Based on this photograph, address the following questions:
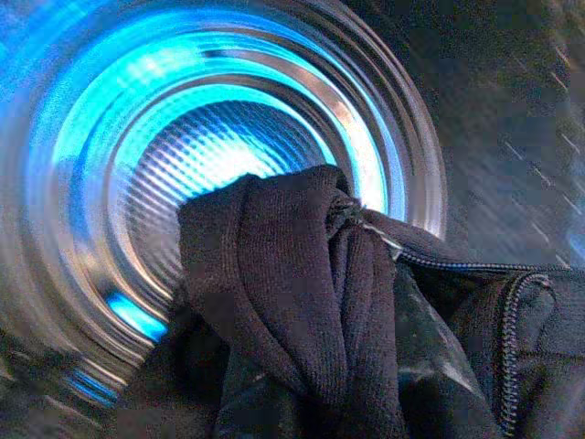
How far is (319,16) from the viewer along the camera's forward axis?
0.434 m

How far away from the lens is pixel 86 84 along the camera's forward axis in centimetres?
44.0

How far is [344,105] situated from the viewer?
0.481 metres

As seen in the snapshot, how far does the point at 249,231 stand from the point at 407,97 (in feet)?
1.492

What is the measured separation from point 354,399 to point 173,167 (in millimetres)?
445

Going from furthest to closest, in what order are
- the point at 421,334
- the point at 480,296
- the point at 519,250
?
the point at 519,250 > the point at 480,296 > the point at 421,334

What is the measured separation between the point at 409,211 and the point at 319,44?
272 millimetres

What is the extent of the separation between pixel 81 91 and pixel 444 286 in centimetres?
48.2

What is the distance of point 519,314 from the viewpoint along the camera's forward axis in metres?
0.083

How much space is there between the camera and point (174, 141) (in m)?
0.469

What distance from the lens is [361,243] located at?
0.218 feet

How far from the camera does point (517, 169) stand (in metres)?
0.409

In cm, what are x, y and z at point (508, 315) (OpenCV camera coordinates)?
(4.4, 2.0, 7.7)

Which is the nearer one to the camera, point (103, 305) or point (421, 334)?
point (421, 334)

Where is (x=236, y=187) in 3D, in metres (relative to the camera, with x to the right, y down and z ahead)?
(-0.011, -0.006, 0.068)

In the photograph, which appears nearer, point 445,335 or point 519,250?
point 445,335

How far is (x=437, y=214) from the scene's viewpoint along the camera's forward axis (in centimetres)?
44.6

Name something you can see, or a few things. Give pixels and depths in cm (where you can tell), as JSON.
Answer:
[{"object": "black garment", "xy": [274, 273], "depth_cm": 5.8}, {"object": "blue-lit steel drum", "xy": [209, 155]}, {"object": "zipper", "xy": [512, 301], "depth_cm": 7.9}]
